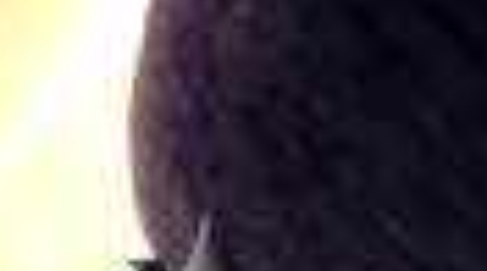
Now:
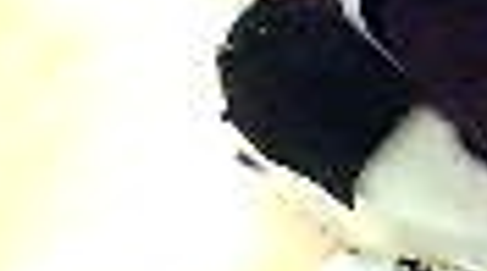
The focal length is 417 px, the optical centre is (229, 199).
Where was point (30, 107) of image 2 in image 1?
out of view
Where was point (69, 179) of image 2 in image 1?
[2, 46]
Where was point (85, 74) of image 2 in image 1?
out of view
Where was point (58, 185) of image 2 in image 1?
out of view
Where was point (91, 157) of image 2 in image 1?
[28, 5]
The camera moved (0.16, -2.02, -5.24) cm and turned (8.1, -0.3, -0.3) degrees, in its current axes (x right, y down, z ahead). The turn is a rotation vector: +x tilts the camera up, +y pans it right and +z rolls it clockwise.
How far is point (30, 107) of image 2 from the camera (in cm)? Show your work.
Match in image 1: out of view, so can't triangulate
Depth ≈ 17.0 cm
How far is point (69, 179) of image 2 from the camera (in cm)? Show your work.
Match in image 1: (2, 46)
Lens distortion: too large to triangulate
Depth ≈ 16.3 cm
